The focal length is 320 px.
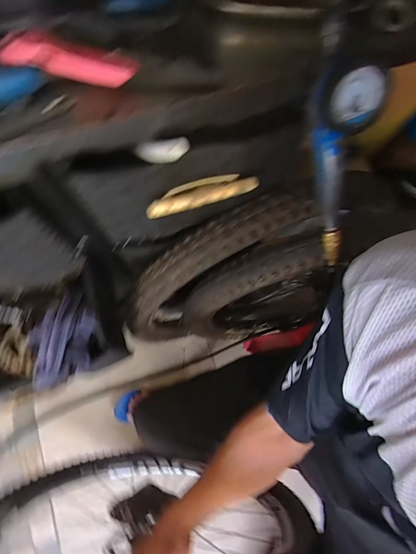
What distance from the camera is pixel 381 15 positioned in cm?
34.9

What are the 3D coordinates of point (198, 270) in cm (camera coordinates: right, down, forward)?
(-1.6, -1.0, 51.6)

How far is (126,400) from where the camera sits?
3.284ft

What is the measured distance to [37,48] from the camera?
0.298 m

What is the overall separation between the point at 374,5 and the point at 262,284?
1.195ft

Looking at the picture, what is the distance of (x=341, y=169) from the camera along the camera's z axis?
1.159ft

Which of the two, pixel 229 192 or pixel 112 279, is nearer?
pixel 229 192

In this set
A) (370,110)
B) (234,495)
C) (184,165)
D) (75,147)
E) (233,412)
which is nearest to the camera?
(370,110)

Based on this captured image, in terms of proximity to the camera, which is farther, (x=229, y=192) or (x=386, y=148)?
(x=386, y=148)

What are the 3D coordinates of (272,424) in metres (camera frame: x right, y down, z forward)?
(0.084, 0.194, 0.419)

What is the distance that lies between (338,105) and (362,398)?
26.1 centimetres

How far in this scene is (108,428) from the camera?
98.3 centimetres

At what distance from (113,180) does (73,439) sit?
0.921 m

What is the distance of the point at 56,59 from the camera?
0.297 meters

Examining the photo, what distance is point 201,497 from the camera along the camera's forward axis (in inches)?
18.22

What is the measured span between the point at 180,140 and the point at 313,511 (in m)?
0.754

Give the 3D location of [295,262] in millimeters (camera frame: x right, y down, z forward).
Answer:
(133, -22, 485)

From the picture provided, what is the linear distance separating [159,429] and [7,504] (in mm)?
410

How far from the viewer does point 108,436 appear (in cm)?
97.0

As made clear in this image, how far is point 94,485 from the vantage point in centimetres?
80.5

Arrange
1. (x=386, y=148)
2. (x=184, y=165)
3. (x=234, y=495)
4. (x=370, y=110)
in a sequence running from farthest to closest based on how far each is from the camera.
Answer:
1. (x=386, y=148)
2. (x=234, y=495)
3. (x=184, y=165)
4. (x=370, y=110)

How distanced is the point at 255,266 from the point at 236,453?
273 millimetres
